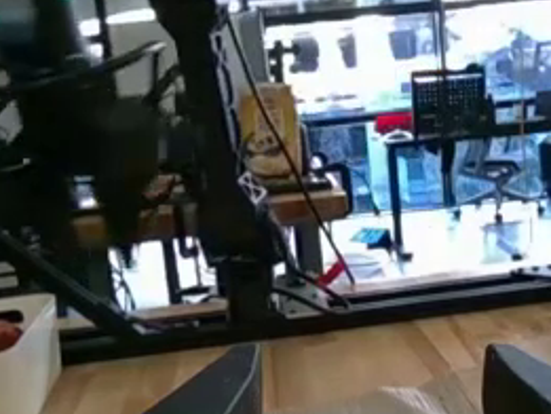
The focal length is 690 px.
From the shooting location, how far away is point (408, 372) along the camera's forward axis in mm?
618

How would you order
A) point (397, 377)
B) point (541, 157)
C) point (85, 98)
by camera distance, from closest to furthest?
point (85, 98), point (397, 377), point (541, 157)

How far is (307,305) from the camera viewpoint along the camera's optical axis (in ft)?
2.582

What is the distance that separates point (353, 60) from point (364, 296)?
311.8 centimetres

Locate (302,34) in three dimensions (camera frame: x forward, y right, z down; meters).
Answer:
(3.798, 0.156, -0.918)

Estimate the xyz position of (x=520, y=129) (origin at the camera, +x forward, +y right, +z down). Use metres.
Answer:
(3.505, 1.264, -0.394)

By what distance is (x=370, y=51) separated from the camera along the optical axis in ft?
12.455

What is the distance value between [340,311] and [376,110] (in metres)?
3.112

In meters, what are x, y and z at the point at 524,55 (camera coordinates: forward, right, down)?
(3.772, 1.374, -0.826)

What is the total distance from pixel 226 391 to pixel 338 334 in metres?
0.687

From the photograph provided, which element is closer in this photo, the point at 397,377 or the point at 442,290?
the point at 397,377

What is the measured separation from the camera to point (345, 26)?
3795 millimetres

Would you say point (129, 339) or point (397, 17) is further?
point (397, 17)

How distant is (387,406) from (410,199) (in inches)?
123.64

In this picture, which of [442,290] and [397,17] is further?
[397,17]

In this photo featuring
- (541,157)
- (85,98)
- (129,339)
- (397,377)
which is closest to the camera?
(85,98)

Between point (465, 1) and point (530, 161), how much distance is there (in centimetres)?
97.2

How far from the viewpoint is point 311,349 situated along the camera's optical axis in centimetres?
71.8

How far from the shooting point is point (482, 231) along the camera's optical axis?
11.032ft

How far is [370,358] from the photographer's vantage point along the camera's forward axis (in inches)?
26.28

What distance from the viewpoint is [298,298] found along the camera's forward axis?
0.775m

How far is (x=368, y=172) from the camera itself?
3667 millimetres

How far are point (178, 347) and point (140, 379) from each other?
78 mm
